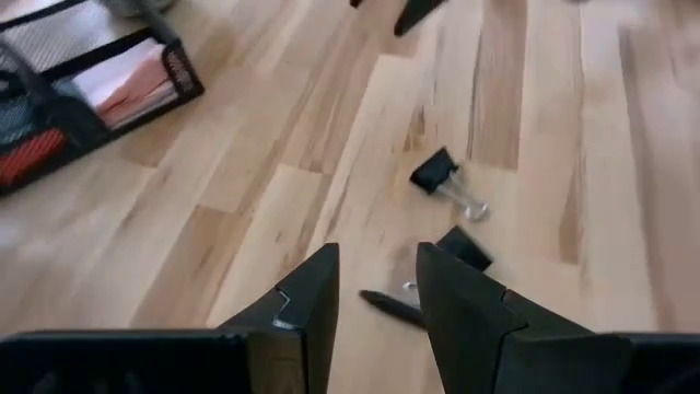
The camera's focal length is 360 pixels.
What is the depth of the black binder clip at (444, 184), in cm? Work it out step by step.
Physical size ≈ 5.5 cm
Edges: (426, 162), (474, 220)
Apparent size = √((474 − 426)² + (220 − 162)²) = 75 px
Distance from the camera = focal length × physical size ÷ apparent size = 360 × 5.5 ÷ 75 = 26.4 cm
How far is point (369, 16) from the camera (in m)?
0.365
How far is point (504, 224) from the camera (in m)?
0.253
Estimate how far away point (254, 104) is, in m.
0.305
